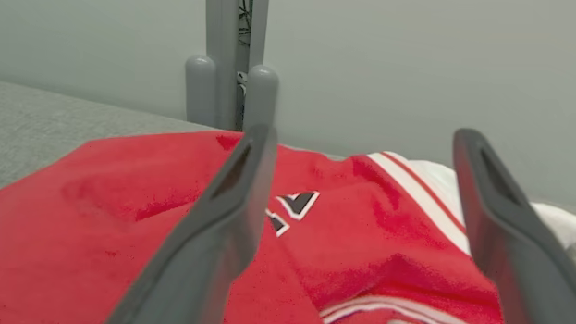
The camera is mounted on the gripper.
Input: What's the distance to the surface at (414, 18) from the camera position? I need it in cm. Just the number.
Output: 47.7
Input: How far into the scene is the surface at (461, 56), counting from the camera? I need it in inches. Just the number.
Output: 19.3
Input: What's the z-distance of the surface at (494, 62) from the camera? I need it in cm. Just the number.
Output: 48.2
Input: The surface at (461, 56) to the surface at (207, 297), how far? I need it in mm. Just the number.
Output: 484
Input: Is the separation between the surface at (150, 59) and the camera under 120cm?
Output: Yes.
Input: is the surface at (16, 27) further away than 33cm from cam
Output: Yes.
